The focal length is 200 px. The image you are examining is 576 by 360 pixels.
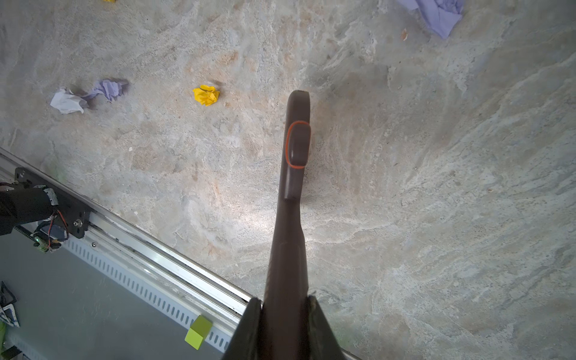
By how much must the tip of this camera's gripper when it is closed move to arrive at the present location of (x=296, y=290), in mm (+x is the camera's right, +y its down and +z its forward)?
(9, -12, -7)

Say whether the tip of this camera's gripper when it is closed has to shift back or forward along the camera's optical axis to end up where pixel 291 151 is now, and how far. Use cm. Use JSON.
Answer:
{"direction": "forward", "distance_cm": 5.4}

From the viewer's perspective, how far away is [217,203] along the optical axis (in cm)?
33.7

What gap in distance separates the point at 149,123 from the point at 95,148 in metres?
0.135

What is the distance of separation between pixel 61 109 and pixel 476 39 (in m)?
0.630

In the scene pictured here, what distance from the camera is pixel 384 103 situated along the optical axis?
10.05 inches

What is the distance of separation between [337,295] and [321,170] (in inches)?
7.09

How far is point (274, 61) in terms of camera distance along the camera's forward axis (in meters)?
0.280

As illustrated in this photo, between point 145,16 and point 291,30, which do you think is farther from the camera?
point 145,16

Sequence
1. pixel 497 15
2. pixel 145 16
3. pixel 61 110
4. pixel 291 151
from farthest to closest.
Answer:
pixel 61 110, pixel 145 16, pixel 497 15, pixel 291 151

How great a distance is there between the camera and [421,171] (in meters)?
0.257

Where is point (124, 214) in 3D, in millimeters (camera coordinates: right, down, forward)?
(-296, 34, 391)

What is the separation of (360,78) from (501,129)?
16.6 centimetres

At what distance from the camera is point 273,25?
27.3 centimetres

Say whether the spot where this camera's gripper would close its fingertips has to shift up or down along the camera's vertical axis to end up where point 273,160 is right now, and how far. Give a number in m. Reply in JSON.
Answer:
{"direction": "up", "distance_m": 0.098}

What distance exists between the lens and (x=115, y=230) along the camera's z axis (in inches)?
15.84

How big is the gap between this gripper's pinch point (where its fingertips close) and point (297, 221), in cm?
5.0

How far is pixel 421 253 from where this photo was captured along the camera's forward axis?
0.271m

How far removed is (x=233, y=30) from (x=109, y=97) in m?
0.239

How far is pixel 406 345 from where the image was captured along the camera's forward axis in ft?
0.968

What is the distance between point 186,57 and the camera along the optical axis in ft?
1.020

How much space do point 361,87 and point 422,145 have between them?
102 mm

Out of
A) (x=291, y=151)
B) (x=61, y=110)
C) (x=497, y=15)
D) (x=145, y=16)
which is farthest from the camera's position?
(x=61, y=110)

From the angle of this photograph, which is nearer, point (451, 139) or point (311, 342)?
point (311, 342)

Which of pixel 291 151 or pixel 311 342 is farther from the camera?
pixel 291 151

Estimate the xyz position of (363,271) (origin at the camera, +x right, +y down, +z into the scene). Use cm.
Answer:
(12.5, 10.5, 29.5)

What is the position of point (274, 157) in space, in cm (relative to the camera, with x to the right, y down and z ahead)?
(-0.4, -5.1, 30.1)
